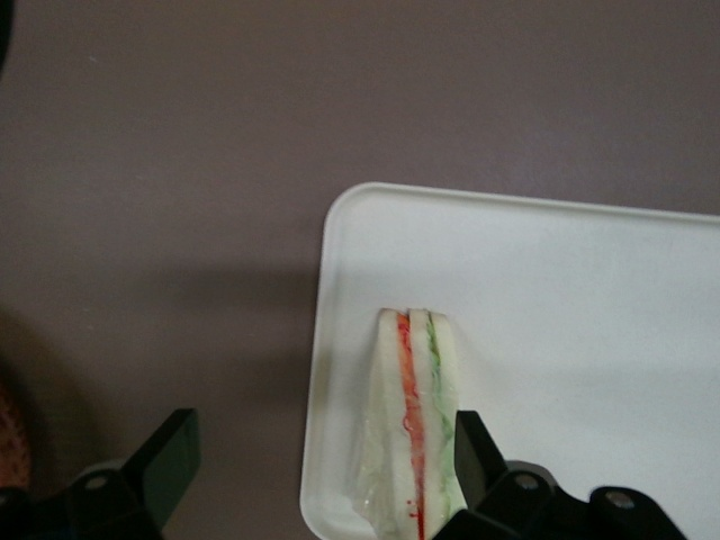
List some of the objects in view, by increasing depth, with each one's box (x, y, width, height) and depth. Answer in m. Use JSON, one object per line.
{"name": "wrapped sandwich", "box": [354, 309, 110, 231], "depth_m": 0.233}
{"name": "white tray", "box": [300, 183, 420, 357], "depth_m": 0.301}

